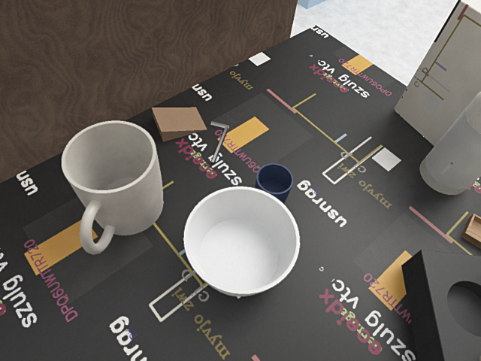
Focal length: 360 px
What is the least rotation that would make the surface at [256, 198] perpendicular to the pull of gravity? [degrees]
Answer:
79 degrees
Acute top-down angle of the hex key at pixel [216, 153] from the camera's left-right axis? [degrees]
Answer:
75 degrees
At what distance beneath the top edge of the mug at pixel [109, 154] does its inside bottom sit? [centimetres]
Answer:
9 centimetres
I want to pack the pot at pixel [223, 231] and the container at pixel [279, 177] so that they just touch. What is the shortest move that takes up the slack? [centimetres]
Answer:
1 centimetre
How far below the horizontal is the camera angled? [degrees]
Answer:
56 degrees
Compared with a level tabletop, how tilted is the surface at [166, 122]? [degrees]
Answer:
18 degrees
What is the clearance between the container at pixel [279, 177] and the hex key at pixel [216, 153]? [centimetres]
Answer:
6 centimetres
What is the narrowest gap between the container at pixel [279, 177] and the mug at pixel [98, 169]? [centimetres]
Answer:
10 centimetres
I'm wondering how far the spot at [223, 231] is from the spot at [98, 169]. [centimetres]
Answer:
16 centimetres
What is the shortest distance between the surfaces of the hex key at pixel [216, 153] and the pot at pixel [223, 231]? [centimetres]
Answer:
8 centimetres
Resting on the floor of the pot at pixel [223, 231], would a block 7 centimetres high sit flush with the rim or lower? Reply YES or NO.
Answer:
NO
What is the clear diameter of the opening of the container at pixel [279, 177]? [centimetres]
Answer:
4 centimetres
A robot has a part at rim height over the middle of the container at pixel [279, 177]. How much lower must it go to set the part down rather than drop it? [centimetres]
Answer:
3 centimetres
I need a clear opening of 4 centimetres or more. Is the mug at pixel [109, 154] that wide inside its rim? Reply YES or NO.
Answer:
YES
